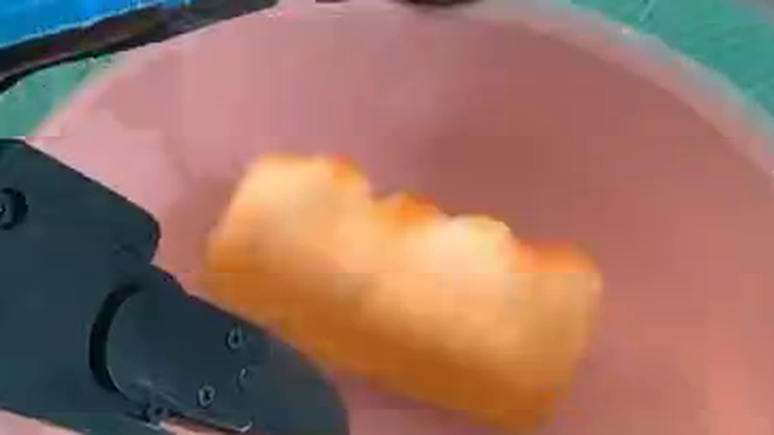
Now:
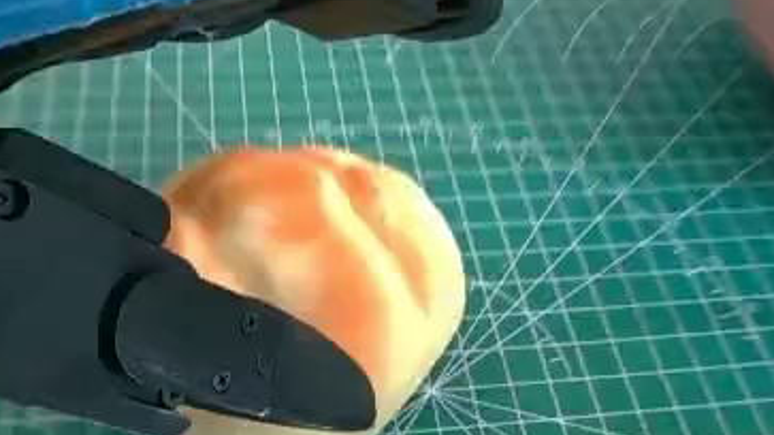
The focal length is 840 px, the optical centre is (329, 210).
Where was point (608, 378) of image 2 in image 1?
out of view
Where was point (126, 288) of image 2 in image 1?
on the gripper
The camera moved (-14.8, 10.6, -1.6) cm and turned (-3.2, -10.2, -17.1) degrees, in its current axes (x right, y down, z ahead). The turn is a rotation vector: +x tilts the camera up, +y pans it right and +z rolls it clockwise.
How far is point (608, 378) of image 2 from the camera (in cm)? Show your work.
Match in image 1: out of view, so can't triangulate
Depth by eye ~ 19.7 cm
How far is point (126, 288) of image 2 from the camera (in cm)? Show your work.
Match in image 1: it moves with the camera, so can't triangulate
Depth by eye ~ 9.2 cm
